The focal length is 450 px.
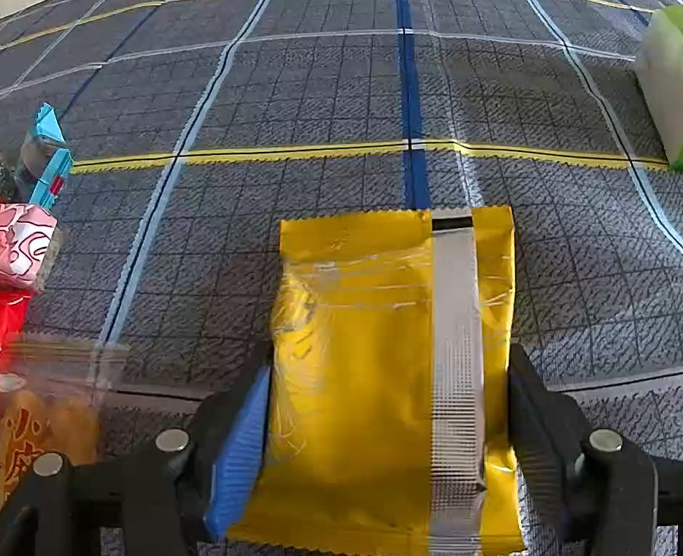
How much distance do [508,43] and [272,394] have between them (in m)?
0.24

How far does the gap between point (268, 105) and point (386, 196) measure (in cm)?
8.5

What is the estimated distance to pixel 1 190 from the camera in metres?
0.18

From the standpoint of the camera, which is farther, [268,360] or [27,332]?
[27,332]

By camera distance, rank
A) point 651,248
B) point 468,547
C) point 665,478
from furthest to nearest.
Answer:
point 651,248, point 468,547, point 665,478

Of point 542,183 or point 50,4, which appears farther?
point 50,4

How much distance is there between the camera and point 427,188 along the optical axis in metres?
0.17

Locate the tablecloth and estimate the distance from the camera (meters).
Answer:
(615, 313), 0.125 meters

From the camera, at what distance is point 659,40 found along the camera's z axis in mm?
164

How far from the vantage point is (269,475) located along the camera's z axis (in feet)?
0.33

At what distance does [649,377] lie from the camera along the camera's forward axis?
0.363ft

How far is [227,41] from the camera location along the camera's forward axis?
254 millimetres

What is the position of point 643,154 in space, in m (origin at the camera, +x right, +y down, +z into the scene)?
(0.141, -0.056, 0.170)

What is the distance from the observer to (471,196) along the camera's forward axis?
0.16 meters

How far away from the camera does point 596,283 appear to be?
0.13 m

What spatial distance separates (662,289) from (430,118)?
12.3 cm

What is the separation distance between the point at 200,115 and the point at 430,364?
0.17 m

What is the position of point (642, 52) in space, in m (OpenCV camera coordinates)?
(0.170, -0.126, 0.189)
